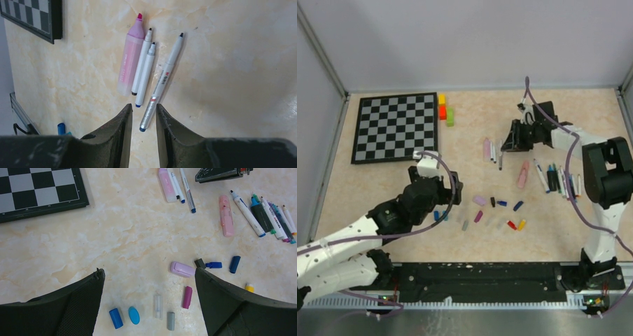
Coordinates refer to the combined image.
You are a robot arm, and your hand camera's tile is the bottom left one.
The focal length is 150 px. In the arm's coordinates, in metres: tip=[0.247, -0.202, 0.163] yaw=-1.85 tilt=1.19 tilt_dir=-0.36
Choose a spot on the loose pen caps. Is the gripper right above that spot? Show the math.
Loose pen caps: pixel (170, 321)
Going straight down, the gripper lands at: (135, 285)
Gap right in the image ≈ 0.064 m
Gap up in the image ≈ -0.063 m
Image right, in the arm's axes = (cos(yaw), sin(yaw)) = (cos(-1.85), sin(-1.85)) = (-0.276, -0.961)
Image up, in the arm's axes = (-sin(yaw), cos(yaw)) = (0.961, -0.276)
Move = gap right * image right + gap up * image up = 0.064 * (-0.276, -0.961) + (-0.063) * (0.961, -0.276) = (-0.078, -0.044) m
Target = tip + move = (0.247, -0.202) + (-0.078, -0.044) = (0.169, -0.246) m
Length of the move = sqrt((-0.078)^2 + (-0.044)^2) = 0.090 m
Lined up (within 0.02 m)? 0.090 >= 0.02, so no
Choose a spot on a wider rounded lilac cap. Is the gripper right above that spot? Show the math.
Wider rounded lilac cap: pixel (182, 269)
Going straight down, the gripper lands at: (135, 285)
Gap right in the image ≈ 0.088 m
Gap up in the image ≈ 0.031 m
Image right, in the arm's axes = (cos(yaw), sin(yaw)) = (cos(-1.85), sin(-1.85)) = (-0.276, -0.961)
Image up, in the arm's axes = (-sin(yaw), cos(yaw)) = (0.961, -0.276)
Move = gap right * image right + gap up * image up = 0.088 * (-0.276, -0.961) + 0.031 * (0.961, -0.276) = (0.006, -0.093) m
Target = tip + move = (0.247, -0.202) + (0.006, -0.093) = (0.253, -0.295) m
Length of the move = sqrt(0.006^2 + (-0.093)^2) = 0.093 m
Lined up (within 0.02 m)? 0.093 >= 0.02, so no
